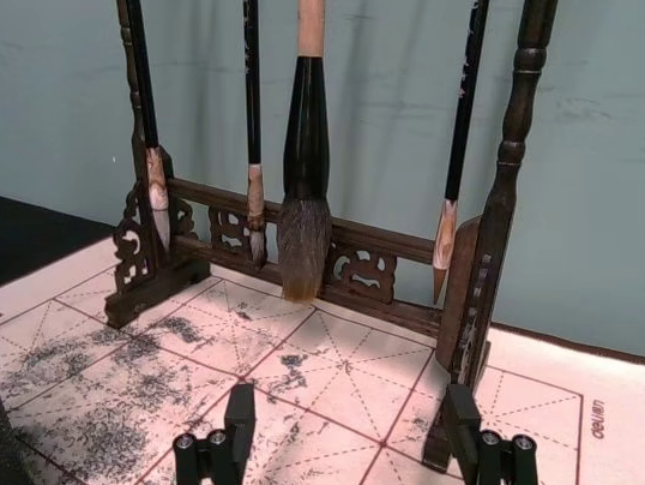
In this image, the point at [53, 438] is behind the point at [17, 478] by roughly 0.06 m.
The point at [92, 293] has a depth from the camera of 0.41 m.
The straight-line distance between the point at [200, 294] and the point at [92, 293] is 0.09 m.
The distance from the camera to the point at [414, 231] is 0.39 m.
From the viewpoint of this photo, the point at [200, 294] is 0.41 m away.
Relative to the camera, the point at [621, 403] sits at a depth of 0.30 m.
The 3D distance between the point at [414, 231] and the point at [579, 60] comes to 0.17 m.
